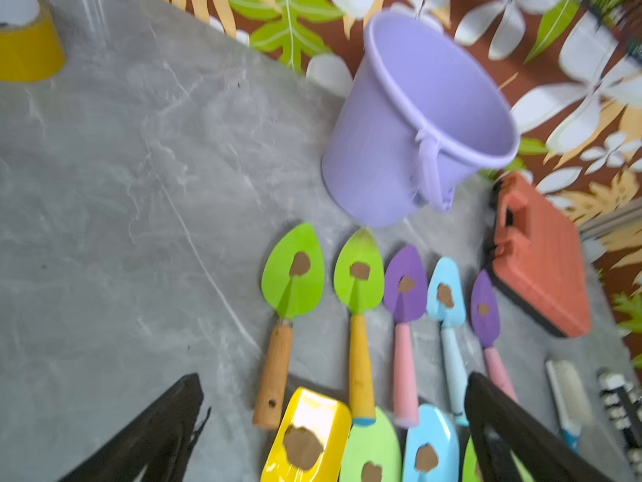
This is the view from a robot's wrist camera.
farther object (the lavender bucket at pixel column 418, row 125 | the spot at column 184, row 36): the spot at column 184, row 36
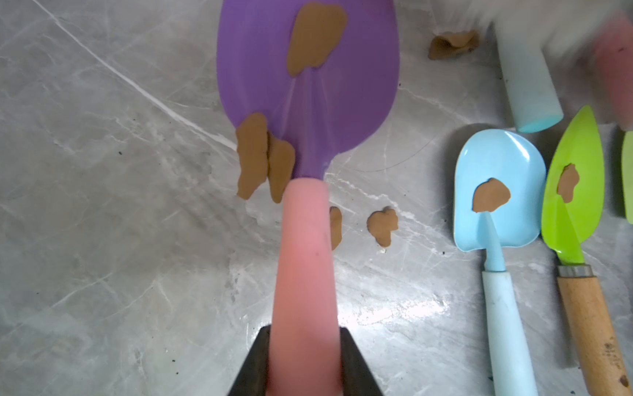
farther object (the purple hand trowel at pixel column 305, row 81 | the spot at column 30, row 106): the spot at column 30, row 106
